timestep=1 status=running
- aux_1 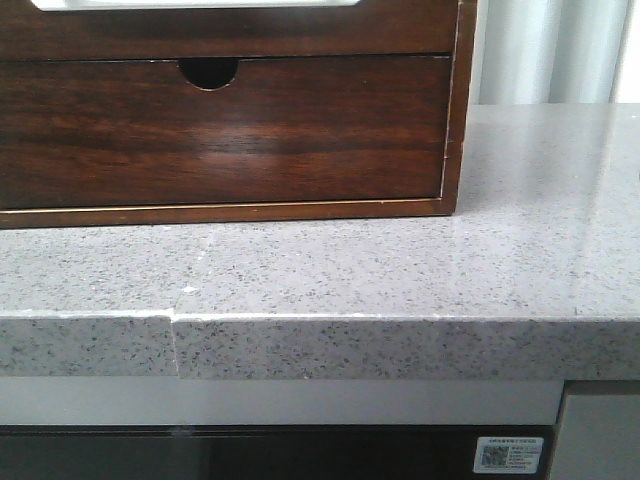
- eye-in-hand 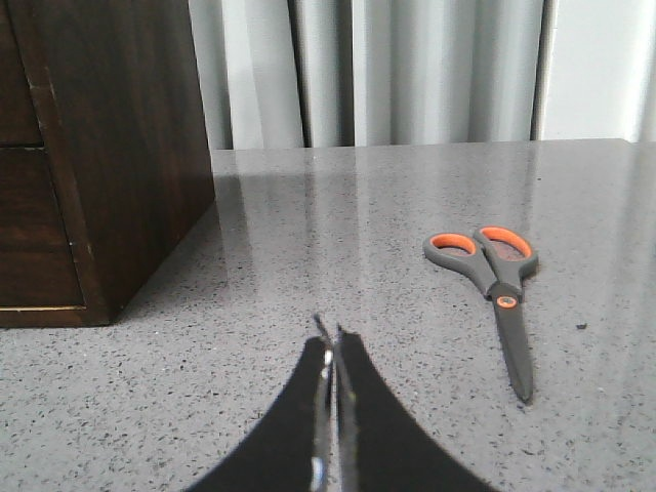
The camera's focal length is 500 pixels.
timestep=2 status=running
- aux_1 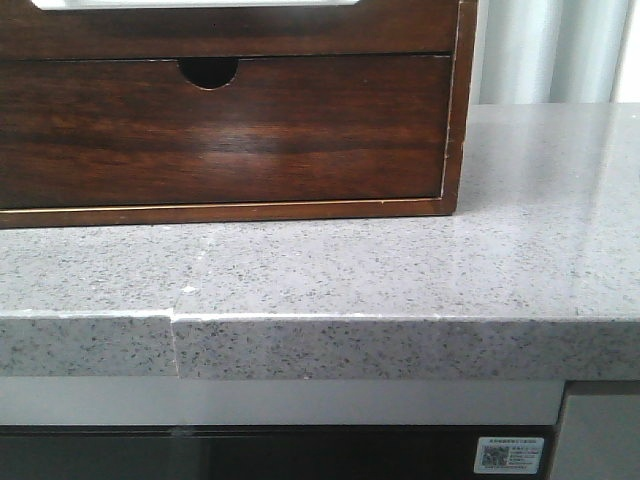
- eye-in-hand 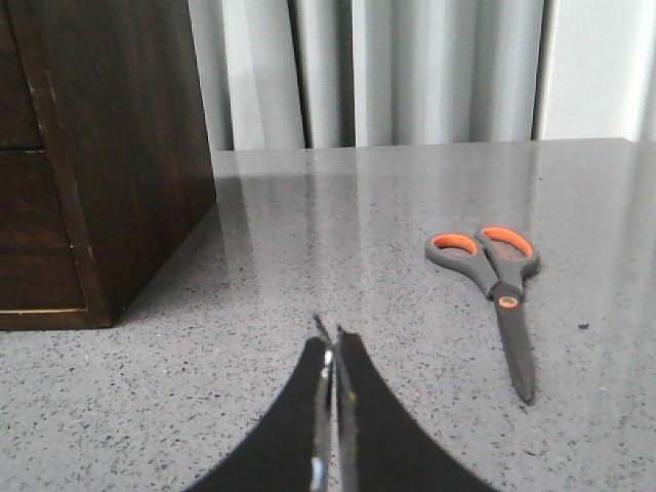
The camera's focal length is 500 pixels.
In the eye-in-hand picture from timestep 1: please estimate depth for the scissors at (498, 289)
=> Roughly 31.8 centimeters from the viewpoint.
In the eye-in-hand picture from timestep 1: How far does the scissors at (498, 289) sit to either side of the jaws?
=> My estimate is 10.7 centimeters to the right.
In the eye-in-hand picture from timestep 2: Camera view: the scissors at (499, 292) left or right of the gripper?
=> Right, judging by the image.
